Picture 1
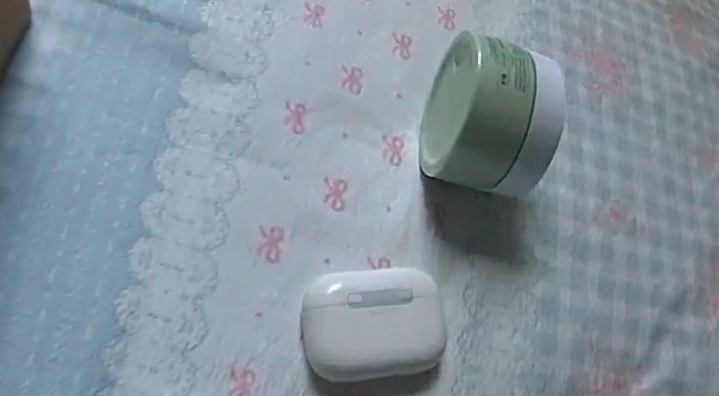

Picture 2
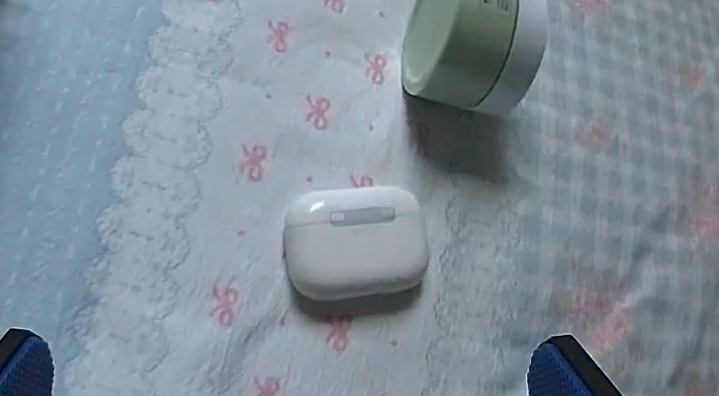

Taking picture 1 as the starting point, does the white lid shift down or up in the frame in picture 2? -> up
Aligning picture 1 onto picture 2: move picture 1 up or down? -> up
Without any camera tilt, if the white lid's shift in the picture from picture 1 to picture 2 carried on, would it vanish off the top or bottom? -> top
